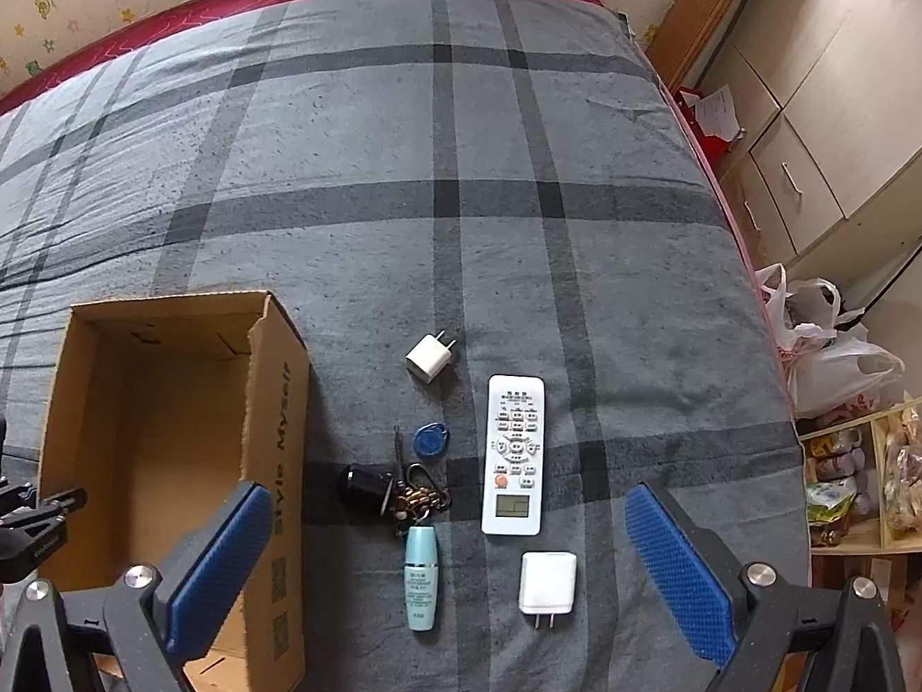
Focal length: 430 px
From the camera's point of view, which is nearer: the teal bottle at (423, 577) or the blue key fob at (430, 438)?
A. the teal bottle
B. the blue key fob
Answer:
A
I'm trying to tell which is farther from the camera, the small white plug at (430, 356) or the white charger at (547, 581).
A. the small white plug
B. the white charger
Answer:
A
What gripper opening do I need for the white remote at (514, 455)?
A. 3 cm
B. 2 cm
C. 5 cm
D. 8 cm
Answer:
C
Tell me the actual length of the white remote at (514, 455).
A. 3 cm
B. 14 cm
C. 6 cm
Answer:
B
